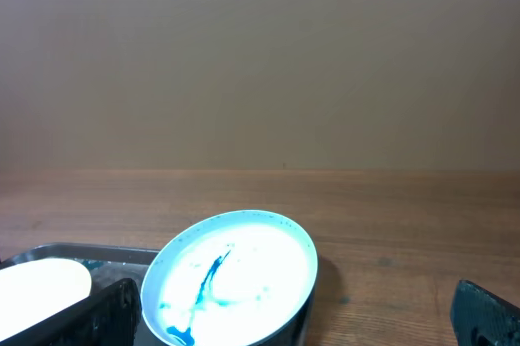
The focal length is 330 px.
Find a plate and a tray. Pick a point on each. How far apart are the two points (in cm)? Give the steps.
Plate: pixel (231, 275), depth ≈ 35.3 cm
Tray: pixel (113, 262), depth ≈ 41.3 cm
Offset across the image ≈ 16.3 cm
Depth offset = 41.3 - 35.3 = 6.0 cm
Distance = sqrt(offset across the image^2 + depth offset^2) = sqrt(16.3^2 + 6.0^2) = 17.4 cm
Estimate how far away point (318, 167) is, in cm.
63.4
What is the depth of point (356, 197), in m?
0.524
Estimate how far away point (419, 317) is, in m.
0.307
